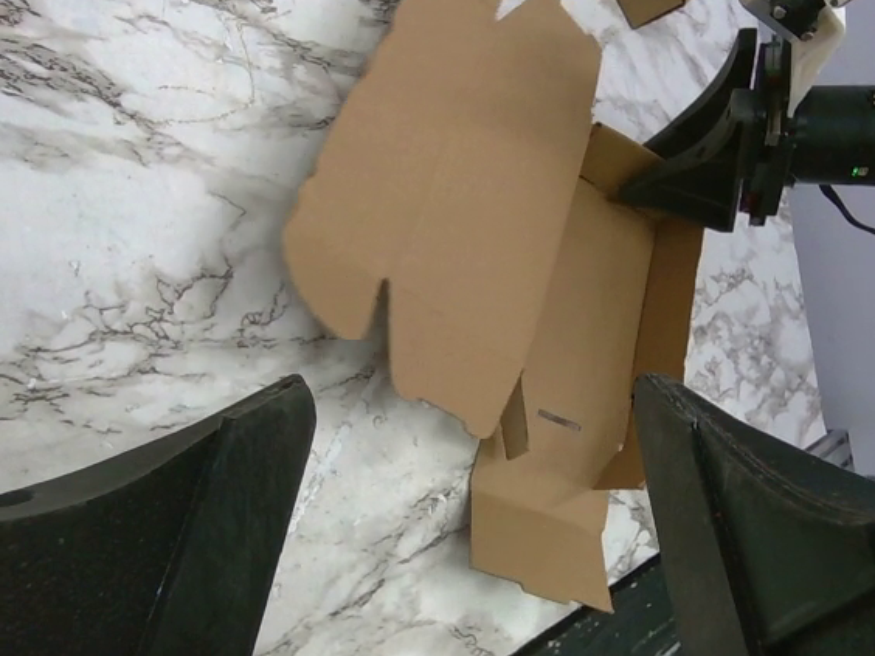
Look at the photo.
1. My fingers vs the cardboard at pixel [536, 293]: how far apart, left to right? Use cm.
My estimate is 2.6 centimetres right.
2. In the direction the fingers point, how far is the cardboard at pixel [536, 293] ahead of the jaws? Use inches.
That'd be 4.9 inches.
